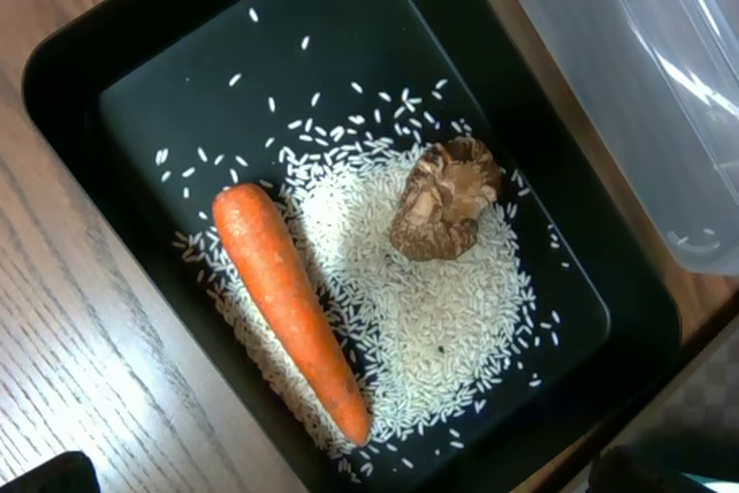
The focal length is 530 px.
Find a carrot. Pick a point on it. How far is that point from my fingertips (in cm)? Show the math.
Where the fingertips would meet: pixel (341, 477), depth ≈ 9.5 cm
Carrot: pixel (248, 219), depth ≈ 22.5 cm
Forward = object depth - fingertip depth = 22.5 - 9.5 = 13.0 cm
Right of the fingertips ≈ -4.1 cm
Down from the fingertips ≈ -6.5 cm
Straight-line distance = √(forward² + right² + down²) = √(13.0² + (-4.1)² + (-6.5)²) = 15.1 cm
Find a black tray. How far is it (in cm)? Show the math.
Position in the image: (128, 96)
Opposite edges: (191, 330), (533, 78)
Size in the image = √((533 - 191)² + (330 - 78)²) = 425 px
Real size ≈ 19.4 cm
Depth = focal length × real size / size in the image = 530 × 19.4 / 425 = 24.2 cm
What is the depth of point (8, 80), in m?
0.239
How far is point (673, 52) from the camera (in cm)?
19.7
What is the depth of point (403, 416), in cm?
26.9
